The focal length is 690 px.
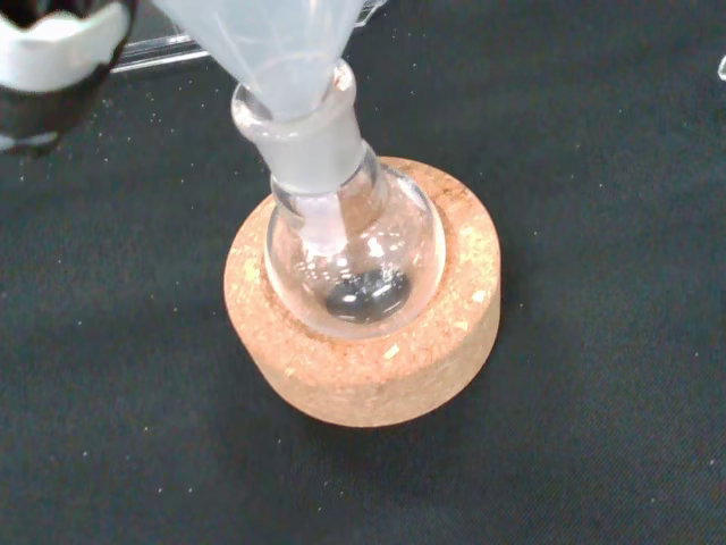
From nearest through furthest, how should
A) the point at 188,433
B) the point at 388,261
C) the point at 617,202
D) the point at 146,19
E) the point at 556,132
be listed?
1. the point at 388,261
2. the point at 188,433
3. the point at 617,202
4. the point at 556,132
5. the point at 146,19

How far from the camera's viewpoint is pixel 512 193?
236 millimetres

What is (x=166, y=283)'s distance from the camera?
0.776ft

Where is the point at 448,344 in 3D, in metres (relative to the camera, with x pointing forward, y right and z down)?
(0.173, 0.021, 0.018)

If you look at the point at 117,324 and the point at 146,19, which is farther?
the point at 146,19

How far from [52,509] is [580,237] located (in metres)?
0.18

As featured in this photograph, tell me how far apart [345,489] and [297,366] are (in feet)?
0.12

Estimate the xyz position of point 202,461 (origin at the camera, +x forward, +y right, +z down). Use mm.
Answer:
(198, -46, 53)

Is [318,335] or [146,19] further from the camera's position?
[146,19]

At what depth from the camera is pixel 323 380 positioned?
17.3 centimetres

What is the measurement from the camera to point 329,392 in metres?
0.18

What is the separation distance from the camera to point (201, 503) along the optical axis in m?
0.19

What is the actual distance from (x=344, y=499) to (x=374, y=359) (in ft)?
0.13

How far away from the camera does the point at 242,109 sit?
141mm

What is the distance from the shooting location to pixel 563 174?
9.35 inches

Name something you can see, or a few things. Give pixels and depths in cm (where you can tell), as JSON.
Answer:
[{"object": "flask", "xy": [354, 251], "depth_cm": 17.3}, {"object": "cork ring", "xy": [374, 376]}, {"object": "funnel", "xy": [285, 47]}]

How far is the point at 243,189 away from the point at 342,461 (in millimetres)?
113

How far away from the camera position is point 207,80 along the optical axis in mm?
297
